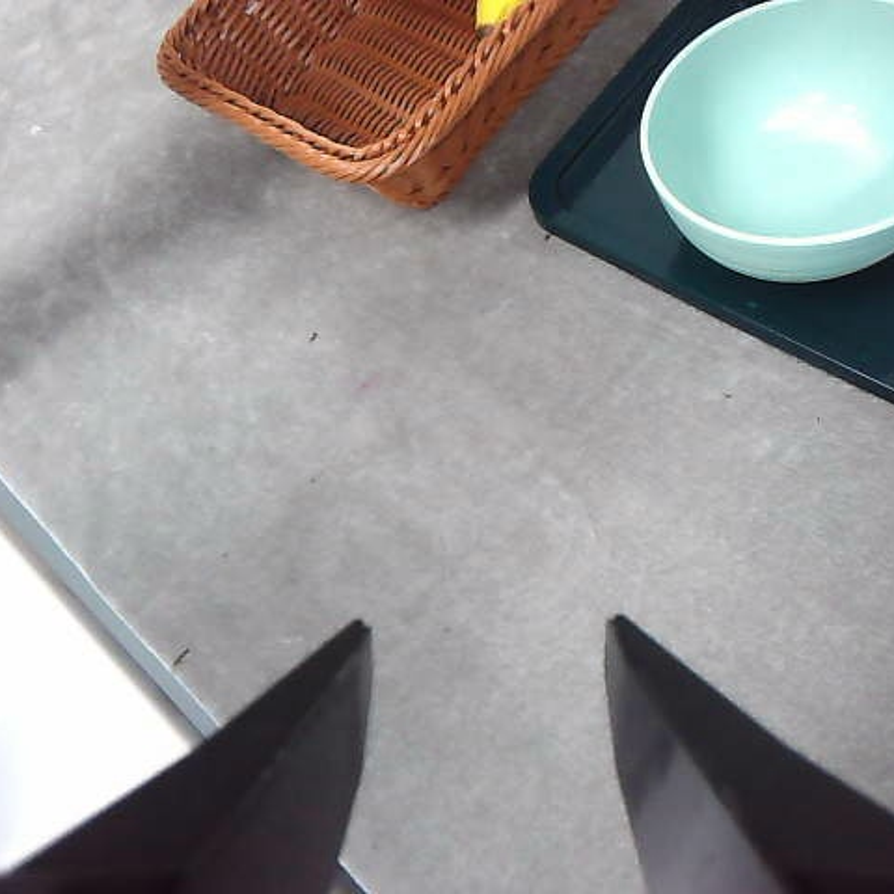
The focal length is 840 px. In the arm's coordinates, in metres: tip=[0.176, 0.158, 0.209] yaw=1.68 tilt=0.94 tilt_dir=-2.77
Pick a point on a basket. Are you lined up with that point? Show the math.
Basket: pixel (384, 94)
Where the gripper would land if lowered vertically: (670, 803)
Error right in the image ≈ -0.112 m
Error up in the image ≈ 0.356 m
Image right, in the arm's axes = (cos(yaw), sin(yaw)) = (cos(1.68), sin(1.68)) = (-0.109, 0.994)
Image up, in the arm's axes = (-sin(yaw), cos(yaw)) = (-0.994, -0.109)
Move = error right * image right + error up * image up = -0.112 * (-0.109, 0.994) + 0.356 * (-0.994, -0.109) = (-0.342, -0.150) m
Target = tip + move = (0.176, 0.158) + (-0.342, -0.150) = (-0.166, 0.008) m
Length of the move = sqrt((-0.342)^2 + (-0.150)^2) = 0.373 m
Lined up (within 0.02 m)? 0.373 >= 0.02, so no
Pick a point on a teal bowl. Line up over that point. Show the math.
Teal bowl: pixel (814, 129)
Where the gripper would land if lowered vertically: (670, 803)
Error right in the image ≈ 0.091 m
Error up in the image ≈ 0.260 m
Image right, in the arm's axes = (cos(yaw), sin(yaw)) = (cos(1.68), sin(1.68)) = (-0.109, 0.994)
Image up, in the arm's axes = (-sin(yaw), cos(yaw)) = (-0.994, -0.109)
Move = error right * image right + error up * image up = 0.091 * (-0.109, 0.994) + 0.260 * (-0.994, -0.109) = (-0.268, 0.062) m
Target = tip + move = (0.176, 0.158) + (-0.268, 0.062) = (-0.092, 0.220) m
Length of the move = sqrt((-0.268)^2 + 0.062^2) = 0.275 m
Lined up before moving (within 0.02 m)? 0.275 >= 0.02, so no
